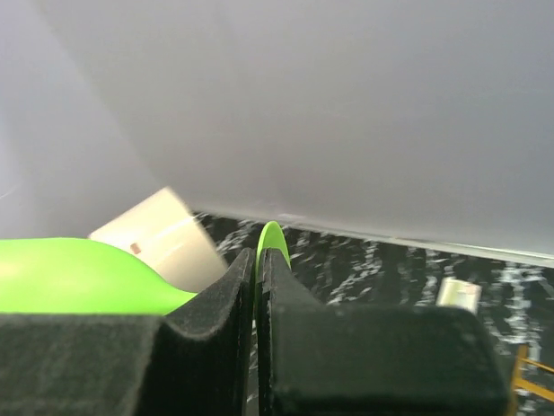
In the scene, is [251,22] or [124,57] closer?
[251,22]

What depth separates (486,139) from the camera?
0.53 metres

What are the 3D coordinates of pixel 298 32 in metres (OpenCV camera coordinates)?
(0.033, -0.268, 0.542)

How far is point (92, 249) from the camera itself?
18.8 cm

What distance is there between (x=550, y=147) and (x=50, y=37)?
93.8 cm

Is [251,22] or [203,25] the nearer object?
[251,22]

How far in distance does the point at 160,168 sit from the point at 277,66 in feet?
1.68

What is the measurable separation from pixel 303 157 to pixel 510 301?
0.45 metres

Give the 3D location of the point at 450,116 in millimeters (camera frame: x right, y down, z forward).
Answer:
(261, -138, 531)

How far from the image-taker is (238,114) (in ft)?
2.34

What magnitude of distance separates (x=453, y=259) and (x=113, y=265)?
646 mm

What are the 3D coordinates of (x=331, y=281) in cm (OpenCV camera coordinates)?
(11.1, 14.9, 71.2)

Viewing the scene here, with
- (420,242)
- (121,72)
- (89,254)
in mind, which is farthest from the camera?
(121,72)

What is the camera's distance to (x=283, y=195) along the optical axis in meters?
0.83

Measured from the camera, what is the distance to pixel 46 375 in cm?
2.9

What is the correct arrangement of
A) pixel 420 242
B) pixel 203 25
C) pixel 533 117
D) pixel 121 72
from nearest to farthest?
1. pixel 533 117
2. pixel 203 25
3. pixel 420 242
4. pixel 121 72

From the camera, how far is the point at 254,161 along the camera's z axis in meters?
0.79

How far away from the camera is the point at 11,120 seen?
69.3 centimetres

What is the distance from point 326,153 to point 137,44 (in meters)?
0.43

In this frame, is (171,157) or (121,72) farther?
(171,157)

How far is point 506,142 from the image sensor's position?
52.1 centimetres

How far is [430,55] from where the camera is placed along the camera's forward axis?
1.585 ft

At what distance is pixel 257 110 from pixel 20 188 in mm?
510
